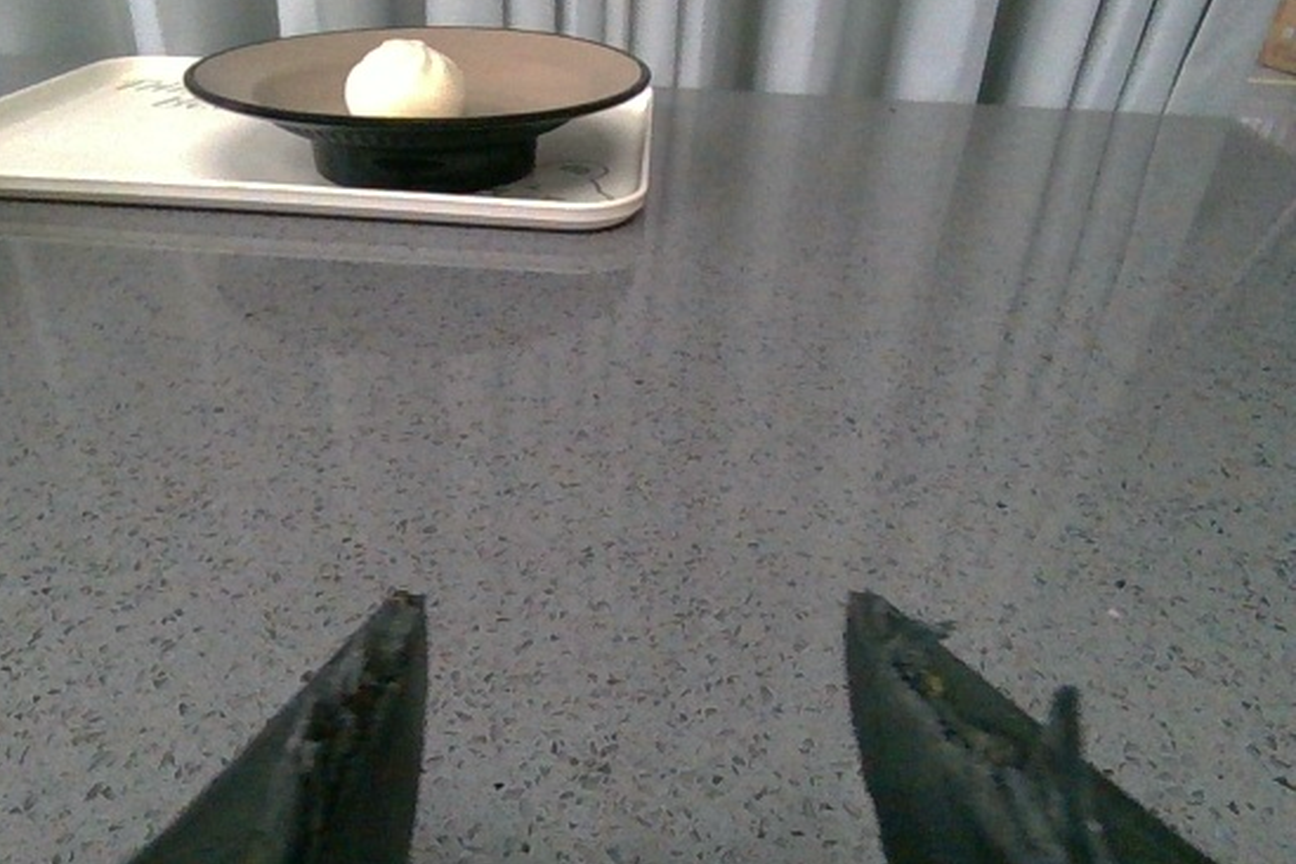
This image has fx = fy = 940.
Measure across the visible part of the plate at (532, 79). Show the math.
True size ~ 15.7 cm
Edge pixels: (230, 109), (603, 109)
Apparent size = 603 - 230 = 373 px
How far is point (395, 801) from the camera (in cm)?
8.5
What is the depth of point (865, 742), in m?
0.096
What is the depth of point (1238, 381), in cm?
30.3
